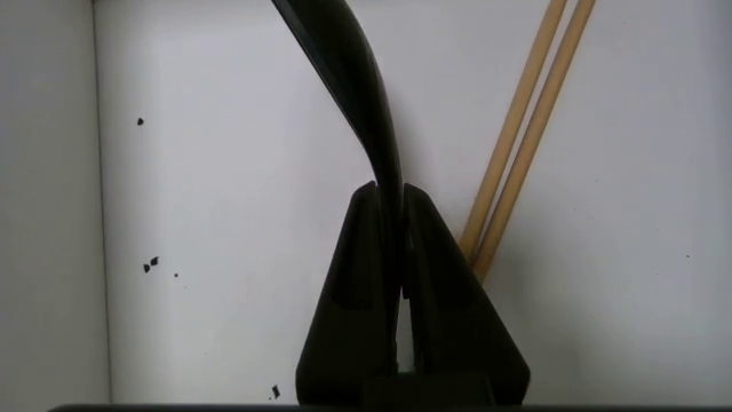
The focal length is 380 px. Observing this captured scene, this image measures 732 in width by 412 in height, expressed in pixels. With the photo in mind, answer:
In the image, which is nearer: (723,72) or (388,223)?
(388,223)

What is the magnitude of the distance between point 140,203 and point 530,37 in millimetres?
186

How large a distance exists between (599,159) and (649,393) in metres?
0.09

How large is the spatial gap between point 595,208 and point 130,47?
22.0cm

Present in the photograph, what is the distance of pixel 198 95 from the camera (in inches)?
6.75

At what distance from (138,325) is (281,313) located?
0.221 ft

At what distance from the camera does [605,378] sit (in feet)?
0.47

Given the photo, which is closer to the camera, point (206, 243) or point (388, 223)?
point (388, 223)

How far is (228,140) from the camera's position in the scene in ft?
0.55

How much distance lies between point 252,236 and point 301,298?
0.04m

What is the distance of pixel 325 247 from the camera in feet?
0.53

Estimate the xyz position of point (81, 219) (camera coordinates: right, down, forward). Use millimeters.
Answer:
(-122, 5, 160)

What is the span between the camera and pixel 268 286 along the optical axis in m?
0.16

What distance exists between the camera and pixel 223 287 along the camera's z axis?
0.541ft

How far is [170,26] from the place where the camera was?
17.6 centimetres

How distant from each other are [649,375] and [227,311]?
0.17m

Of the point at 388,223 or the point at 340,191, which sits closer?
the point at 388,223

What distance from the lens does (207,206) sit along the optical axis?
6.60 inches

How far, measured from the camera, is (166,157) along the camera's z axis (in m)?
0.17

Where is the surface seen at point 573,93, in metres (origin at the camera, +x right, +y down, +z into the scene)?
(0.085, -0.046, 0.149)

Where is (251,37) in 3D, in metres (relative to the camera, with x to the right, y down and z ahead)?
(-0.052, -0.078, 0.170)
